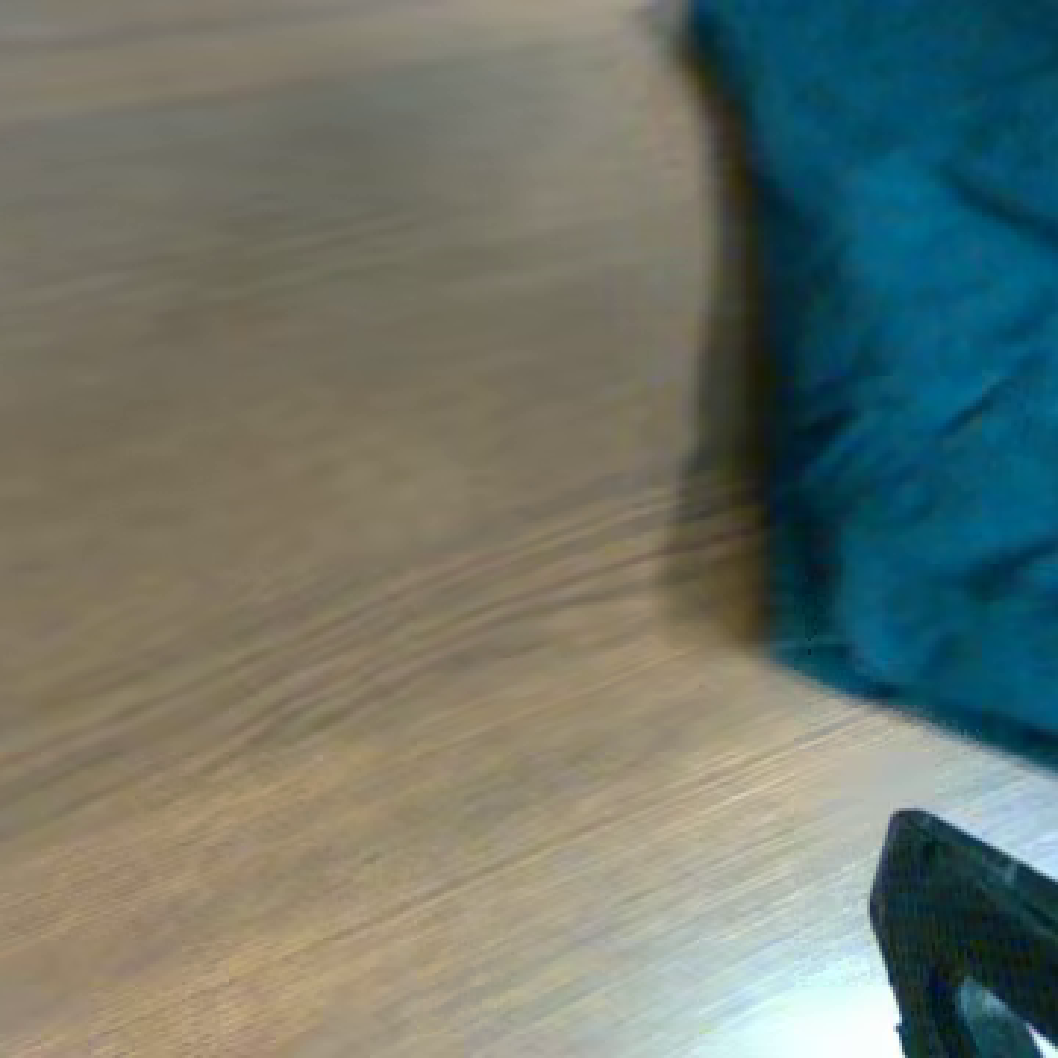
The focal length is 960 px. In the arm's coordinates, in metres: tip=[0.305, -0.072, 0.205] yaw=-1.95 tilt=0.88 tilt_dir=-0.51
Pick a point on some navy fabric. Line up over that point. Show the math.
Navy fabric: at (1035, 489)
Spot straight below the gripper: (303, 918)
Offset right in the image ≈ 0.295 m
Offset up in the image ≈ 0.168 m
Image right, in the arm's axes = (cos(yaw), sin(yaw)) = (cos(-1.95), sin(-1.95)) = (-0.370, -0.929)
Image up, in the arm's axes = (-sin(yaw), cos(yaw)) = (0.929, -0.370)
Move = offset right × image right + offset up × image up = 0.295 × (-0.370, -0.929) + 0.168 × (0.929, -0.370) = (0.047, -0.336) m
New position = tip + move = (0.305, -0.072) + (0.047, -0.336) = (0.352, -0.408) m
Length of the move = √(0.047² + (-0.336)²) = 0.339 m
Lined up before moving (within 0.02 m)? 0.339 ≥ 0.02, so no
